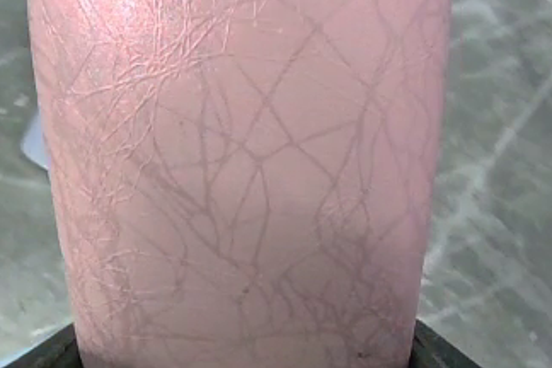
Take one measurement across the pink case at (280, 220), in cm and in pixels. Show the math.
Physical size: about 6.0 cm
Endpoints: (57, 220), (430, 220)
Size in the image = 430 - 57 = 373 px
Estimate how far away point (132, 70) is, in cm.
9.0
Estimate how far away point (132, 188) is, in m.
0.10
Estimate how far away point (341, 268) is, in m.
0.10
